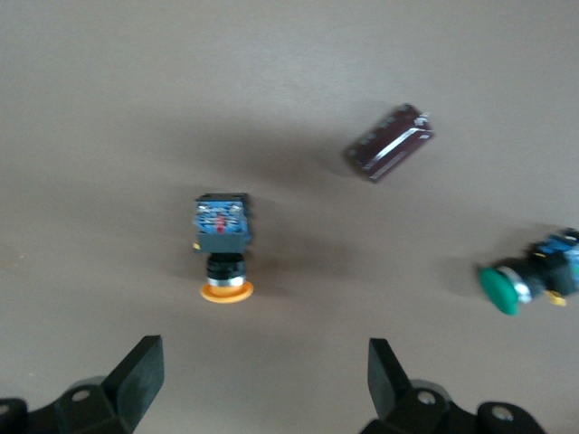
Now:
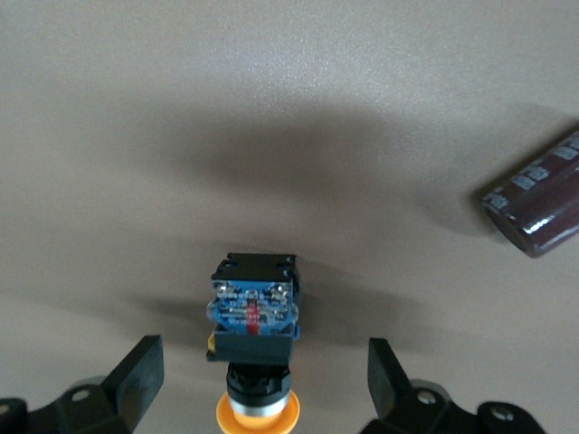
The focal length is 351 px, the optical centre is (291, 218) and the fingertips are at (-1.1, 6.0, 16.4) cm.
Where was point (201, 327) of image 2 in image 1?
[190, 242]
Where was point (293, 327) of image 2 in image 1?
[244, 231]
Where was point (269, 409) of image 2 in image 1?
[232, 281]
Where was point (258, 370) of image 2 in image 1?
[224, 257]
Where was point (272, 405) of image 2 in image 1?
[234, 279]
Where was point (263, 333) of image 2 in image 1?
[226, 233]
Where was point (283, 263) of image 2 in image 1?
[238, 195]
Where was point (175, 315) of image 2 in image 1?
[171, 235]
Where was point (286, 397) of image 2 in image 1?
[243, 277]
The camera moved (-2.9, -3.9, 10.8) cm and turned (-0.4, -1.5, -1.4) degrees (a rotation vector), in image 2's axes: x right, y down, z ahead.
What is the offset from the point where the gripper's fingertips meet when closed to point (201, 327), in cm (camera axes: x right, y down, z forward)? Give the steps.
Same point in image 1: (190, 242)
Lens distortion: small
Without the rotation = (190, 242) rotated by (0.4, 1.5, 1.4) degrees = (199, 237)
Parallax in y = 237 - 327 = -90 px
Pixels from centre = 237 - 218 = 19 px
Depth = (focal length * move down - pixels from centre * move ahead) / parallax = (351 * (-3.9) - 19 * 10.8) / (-90) = (-1368.9 - 205.2) / (-90) = -1574.1 / (-90) = 17.5 cm
Right of the camera = (x - centre x) * depth / focal length = (201 - 291) * 17.5 / 351 = -4.5 cm
Down from the camera = (y - centre y) * depth / focal length = (327 - 218) * 17.5 / 351 = 5.4 cm
Offset = (right, down, depth) - fingertips = (-4.5, 5.4, 17.5) - (-1.1, 6.0, 16.4) = (-3.4, -0.6, 1.1) cm
Is that point where the fingertips would close? maybe
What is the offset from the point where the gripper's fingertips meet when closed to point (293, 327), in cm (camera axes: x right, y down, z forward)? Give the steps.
Same point in image 1: (244, 231)
Lens distortion: small
Without the rotation = (244, 231) rotated by (0.4, 1.5, 1.4) degrees = (253, 227)
Parallax in y = 227 - 327 = -100 px
Pixels from centre = 227 - 218 = 9 px
Depth = (focal length * move down - pixels from centre * move ahead) / parallax = (351 * (-3.9) - 9 * 10.8) / (-100) = (-1368.9 - 97.2) / (-100) = -1466.1 / (-100) = 14.7 cm
Right of the camera = (x - centre x) * depth / focal length = (293 - 291) * 14.7 / 351 = 0.1 cm
Down from the camera = (y - centre y) * depth / focal length = (327 - 218) * 14.7 / 351 = 4.6 cm
Offset = (right, down, depth) - fingertips = (0.1, 4.6, 14.7) - (-1.1, 6.0, 16.4) = (1.2, -1.4, -1.7) cm
Is that point where the fingertips would close? maybe
